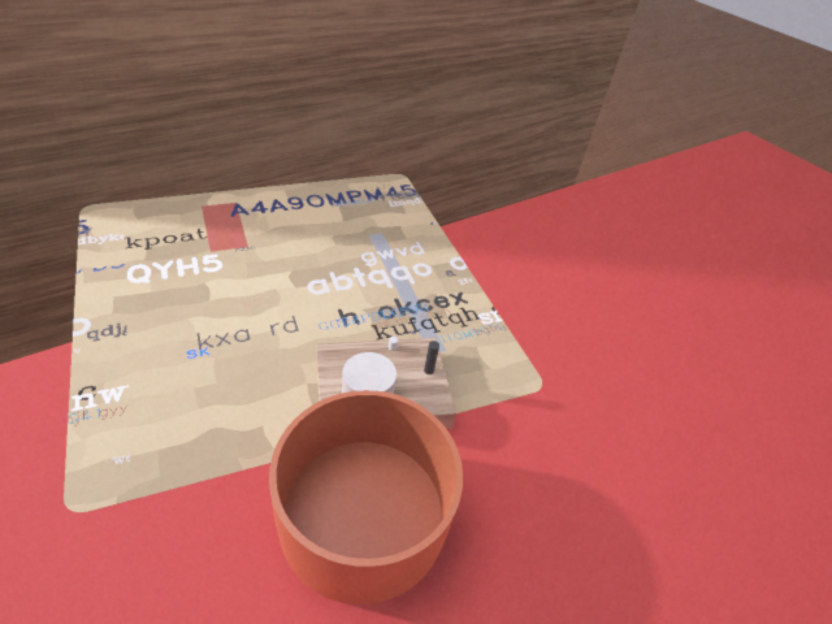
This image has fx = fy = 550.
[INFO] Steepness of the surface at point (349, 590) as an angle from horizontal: 88 deg
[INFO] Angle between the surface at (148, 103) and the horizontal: 90 deg
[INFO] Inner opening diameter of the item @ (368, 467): 4.6 in
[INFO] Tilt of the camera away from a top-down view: 46 deg
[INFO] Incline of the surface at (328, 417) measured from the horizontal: 90 deg
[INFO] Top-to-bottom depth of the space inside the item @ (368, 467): 2.4 in
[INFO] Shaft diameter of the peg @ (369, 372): 1.7 in
